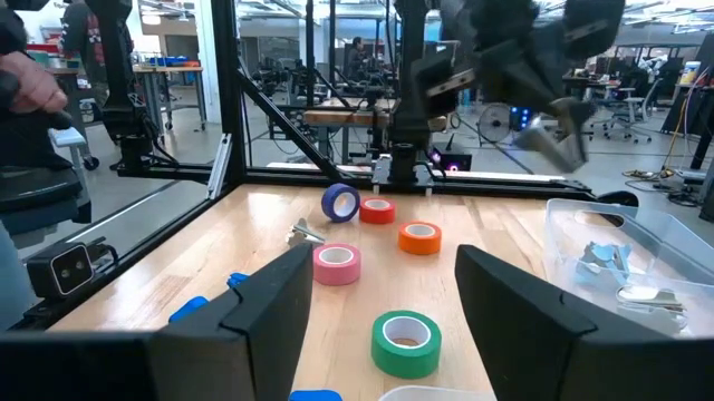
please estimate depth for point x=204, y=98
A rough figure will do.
The distance from the camera to point x=204, y=98 is 449 centimeters.
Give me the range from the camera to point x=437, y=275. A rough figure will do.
Point x=437, y=275 sits 46 centimeters from the camera.
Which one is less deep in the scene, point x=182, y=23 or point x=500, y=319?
Looking at point x=182, y=23 and point x=500, y=319, what sits nearer the lens is point x=500, y=319.
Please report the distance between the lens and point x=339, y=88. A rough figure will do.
The camera sees point x=339, y=88 at a depth of 205 centimeters.
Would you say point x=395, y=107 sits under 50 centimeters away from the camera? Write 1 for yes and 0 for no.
0
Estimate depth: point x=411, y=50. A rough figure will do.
Point x=411, y=50 is at a depth of 66 centimeters.
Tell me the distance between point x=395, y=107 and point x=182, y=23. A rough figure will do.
The vector from point x=395, y=107 to point x=182, y=23 has a length of 478 centimeters.
